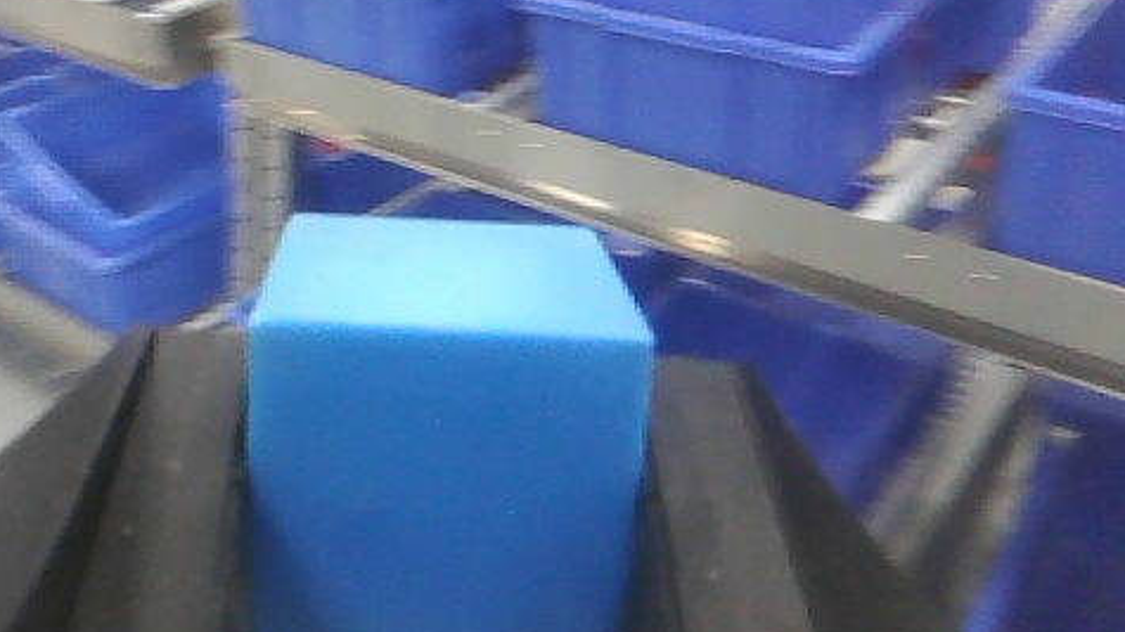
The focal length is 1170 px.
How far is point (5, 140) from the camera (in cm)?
186.9
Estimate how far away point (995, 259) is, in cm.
100.6
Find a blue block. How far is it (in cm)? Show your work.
Position in the image: (455, 370)
Opposite edges: (250, 442), (642, 457)
Size in pixels = sqrt((642 - 250)**2 + (457 - 442)**2) = 392 px
True size ~ 3.4 cm
Distance = focal length * true size / size in pixels = 1170 * 3.4 / 392 = 10.1 cm
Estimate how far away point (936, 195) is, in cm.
118.0
